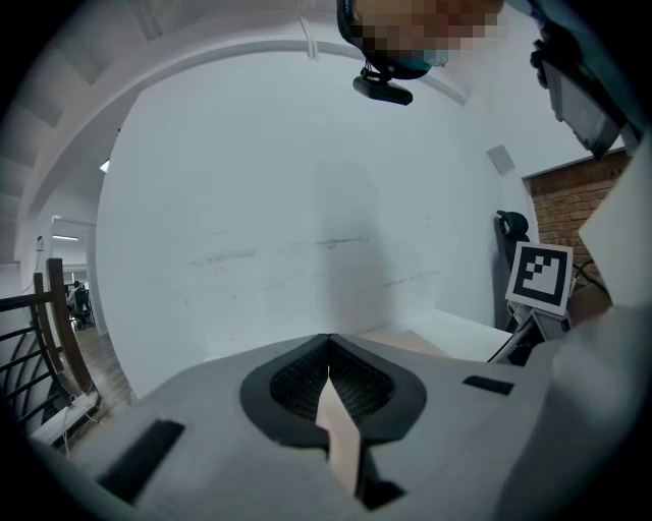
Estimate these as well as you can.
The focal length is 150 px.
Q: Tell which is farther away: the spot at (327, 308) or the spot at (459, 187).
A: the spot at (459, 187)
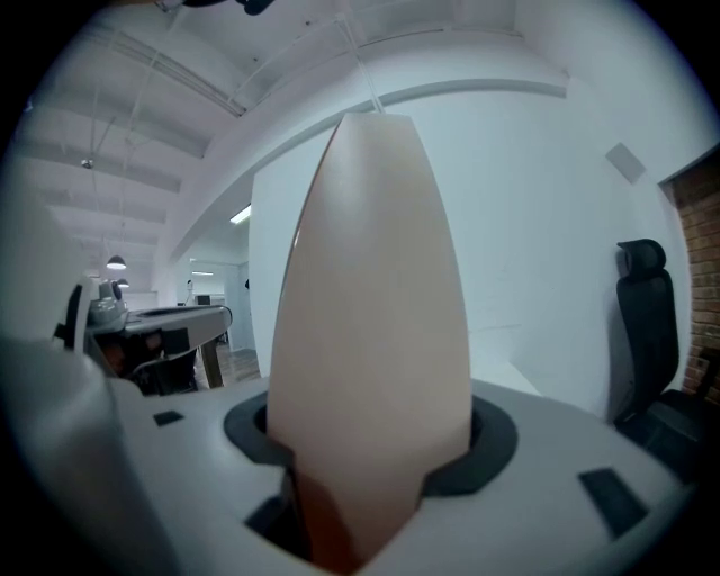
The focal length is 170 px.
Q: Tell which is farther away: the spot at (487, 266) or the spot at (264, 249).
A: the spot at (264, 249)
